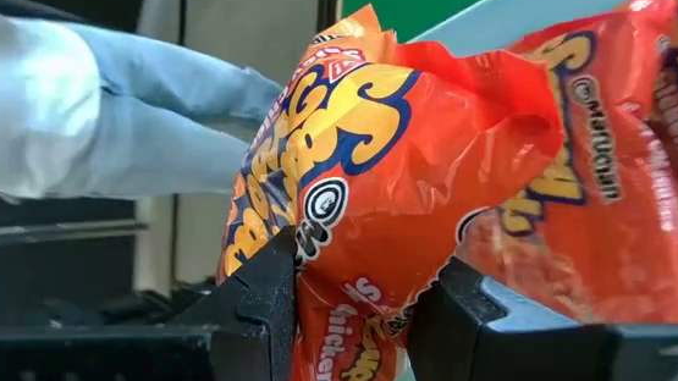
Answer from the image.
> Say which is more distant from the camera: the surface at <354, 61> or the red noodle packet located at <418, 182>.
the surface at <354, 61>
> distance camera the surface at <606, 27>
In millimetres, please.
approx. 151 mm
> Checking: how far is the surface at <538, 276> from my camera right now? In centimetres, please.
approx. 18.0 cm
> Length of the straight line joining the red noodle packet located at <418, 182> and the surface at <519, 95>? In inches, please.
approx. 1.0 in
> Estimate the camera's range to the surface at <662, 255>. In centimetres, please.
approx. 14.6 cm
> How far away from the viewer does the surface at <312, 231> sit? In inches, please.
approx. 3.2 in
